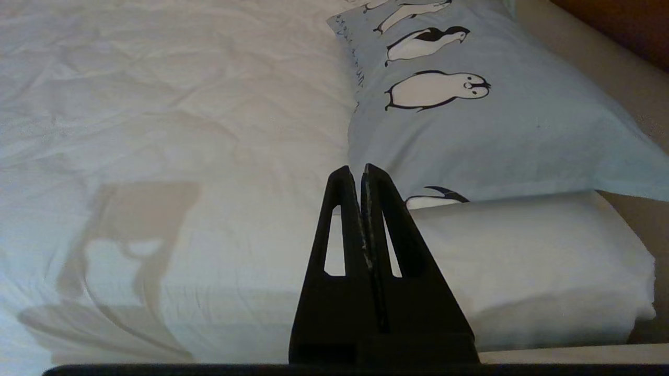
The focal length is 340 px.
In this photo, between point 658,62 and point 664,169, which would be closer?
point 664,169

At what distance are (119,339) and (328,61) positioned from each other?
63.3 centimetres

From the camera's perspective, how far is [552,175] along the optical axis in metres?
0.372

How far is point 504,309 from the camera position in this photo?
0.384 m

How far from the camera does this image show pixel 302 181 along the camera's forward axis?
18.41 inches

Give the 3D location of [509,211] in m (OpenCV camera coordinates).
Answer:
(0.218, 0.027, 0.415)

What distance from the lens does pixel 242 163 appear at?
0.492m

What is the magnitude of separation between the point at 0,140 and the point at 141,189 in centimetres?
27.2

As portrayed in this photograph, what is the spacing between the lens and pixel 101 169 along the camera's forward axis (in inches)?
18.75

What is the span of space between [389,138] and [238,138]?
0.270 meters

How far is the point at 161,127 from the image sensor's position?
0.551m

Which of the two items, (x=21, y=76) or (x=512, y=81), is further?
(x=21, y=76)

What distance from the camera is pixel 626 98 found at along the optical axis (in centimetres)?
51.3

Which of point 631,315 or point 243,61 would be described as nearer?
point 631,315

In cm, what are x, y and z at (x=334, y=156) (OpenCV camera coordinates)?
(-0.1, -5.0, 50.6)

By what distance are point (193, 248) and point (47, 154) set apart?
29.9 centimetres

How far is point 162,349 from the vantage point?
43.6cm

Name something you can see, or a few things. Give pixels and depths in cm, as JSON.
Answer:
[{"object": "penguin pillow", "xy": [471, 115], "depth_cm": 36.4}]
